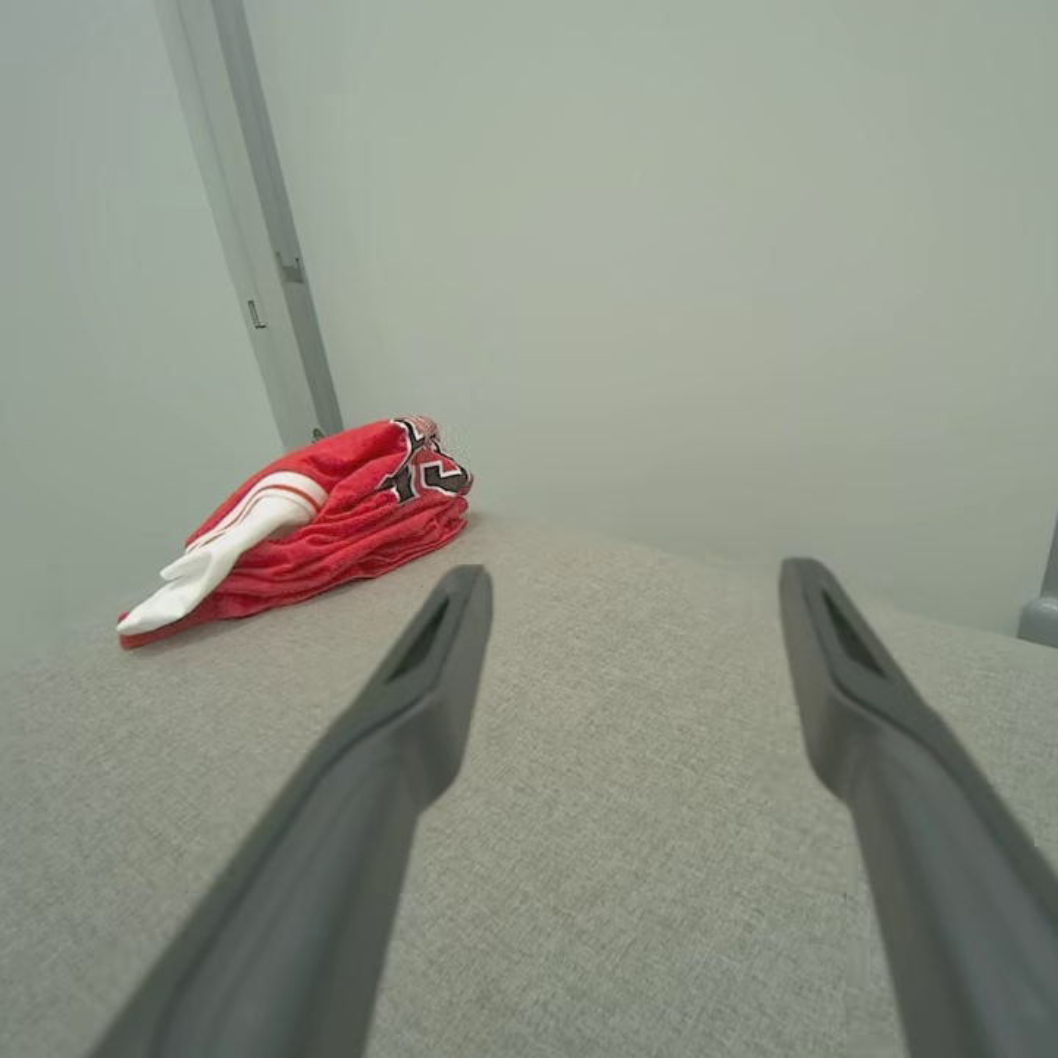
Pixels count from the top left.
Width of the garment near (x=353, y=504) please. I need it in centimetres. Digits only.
8.1

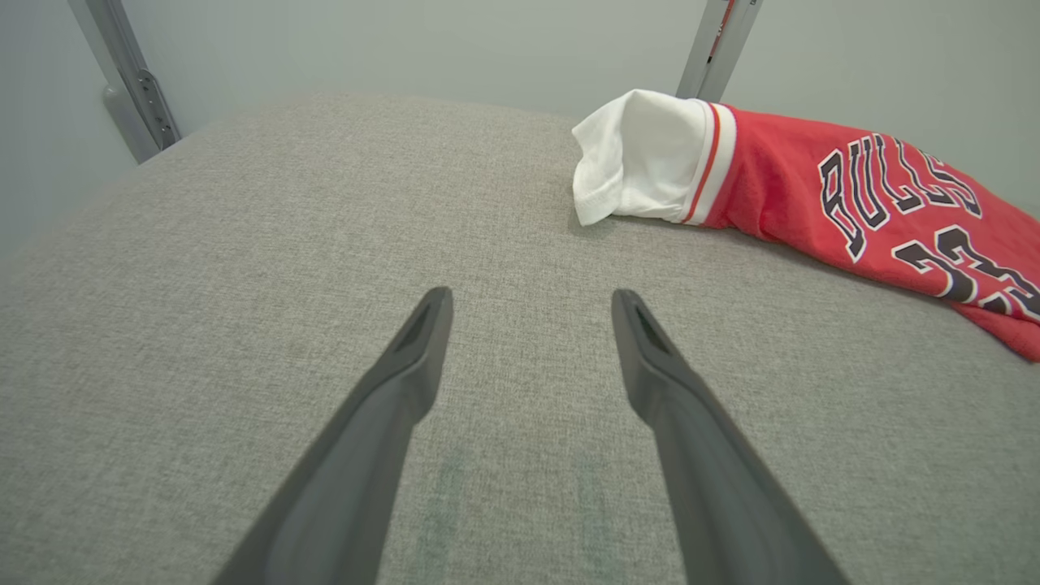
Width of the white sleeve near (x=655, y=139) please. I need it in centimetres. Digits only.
8.3

